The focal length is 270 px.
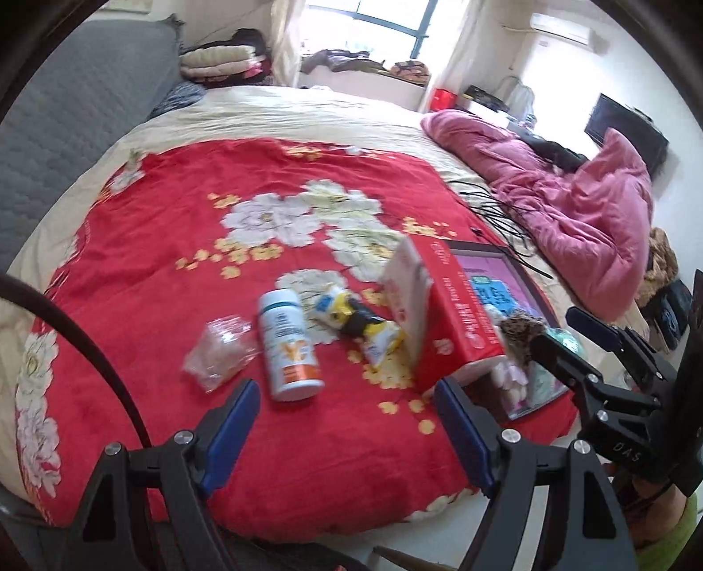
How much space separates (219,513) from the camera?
0.15 meters

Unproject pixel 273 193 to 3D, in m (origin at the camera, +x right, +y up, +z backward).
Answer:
(-0.145, 0.176, -0.480)

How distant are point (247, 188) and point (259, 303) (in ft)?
1.00

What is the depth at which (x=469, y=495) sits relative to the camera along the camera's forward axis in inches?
9.45

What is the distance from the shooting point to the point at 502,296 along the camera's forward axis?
43.2 cm

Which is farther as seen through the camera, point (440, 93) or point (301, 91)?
point (440, 93)

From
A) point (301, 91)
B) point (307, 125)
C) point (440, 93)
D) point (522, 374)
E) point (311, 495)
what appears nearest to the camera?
point (311, 495)

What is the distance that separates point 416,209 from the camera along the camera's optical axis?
0.56 metres

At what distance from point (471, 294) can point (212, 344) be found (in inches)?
10.99

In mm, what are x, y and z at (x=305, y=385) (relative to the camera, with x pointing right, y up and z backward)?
(-41, -87, -225)

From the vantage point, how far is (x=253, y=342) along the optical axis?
0.824ft

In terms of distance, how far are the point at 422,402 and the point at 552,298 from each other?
0.45 metres

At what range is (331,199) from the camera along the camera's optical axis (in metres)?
0.50

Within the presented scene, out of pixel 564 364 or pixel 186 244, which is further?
pixel 186 244

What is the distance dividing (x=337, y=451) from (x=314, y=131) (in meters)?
0.88

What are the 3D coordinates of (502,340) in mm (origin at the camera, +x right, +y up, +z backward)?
(183, -64, -287)

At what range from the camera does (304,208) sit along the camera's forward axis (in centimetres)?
46.6

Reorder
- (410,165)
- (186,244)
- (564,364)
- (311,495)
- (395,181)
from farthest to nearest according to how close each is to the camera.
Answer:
(410,165), (395,181), (186,244), (311,495), (564,364)

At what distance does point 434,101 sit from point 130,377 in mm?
3325

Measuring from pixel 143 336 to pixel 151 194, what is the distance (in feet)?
1.09

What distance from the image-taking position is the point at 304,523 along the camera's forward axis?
17.6 cm

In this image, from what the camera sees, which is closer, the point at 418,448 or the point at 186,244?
the point at 418,448

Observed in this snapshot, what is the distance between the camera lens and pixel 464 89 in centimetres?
244.8
